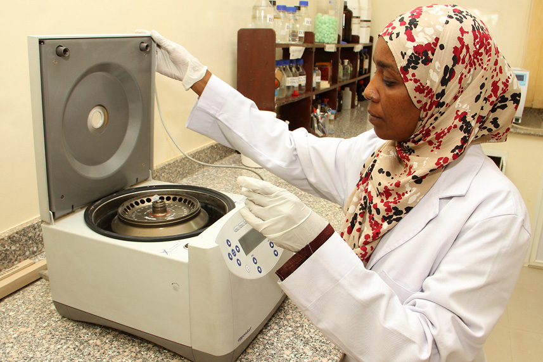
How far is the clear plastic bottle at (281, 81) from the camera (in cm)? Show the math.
Edge pixels: (280, 59), (282, 97)
Actual size ≈ 20.4 cm
Size in the image = sqrt((282 - 280)^2 + (97 - 59)^2) = 38 px
Focal length ≈ 410 px
Distance from the camera = focal length * actual size / size in the image = 410 * 20.4 / 38 = 220.1 cm
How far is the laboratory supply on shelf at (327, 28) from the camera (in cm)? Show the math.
Edge pixels: (325, 14), (325, 43)
Actual size ≈ 18.8 cm
Size in the image = 43 - 14 = 29 px
Distance from the camera = focal length * actual size / size in the image = 410 * 18.8 / 29 = 265.8 cm
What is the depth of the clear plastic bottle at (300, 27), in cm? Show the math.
Edge pixels: (298, 6), (302, 43)
Actual size ≈ 21.1 cm
Size in the image = sqrt((302 - 298)^2 + (43 - 6)^2) = 37 px
Distance from the camera = focal length * actual size / size in the image = 410 * 21.1 / 37 = 233.8 cm
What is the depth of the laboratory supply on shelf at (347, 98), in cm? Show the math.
Edge pixels: (347, 86), (346, 109)
Actual size ≈ 20.3 cm
Size in the image = sqrt((347 - 346)^2 + (109 - 86)^2) = 23 px
Distance from the camera = focal length * actual size / size in the image = 410 * 20.3 / 23 = 361.9 cm
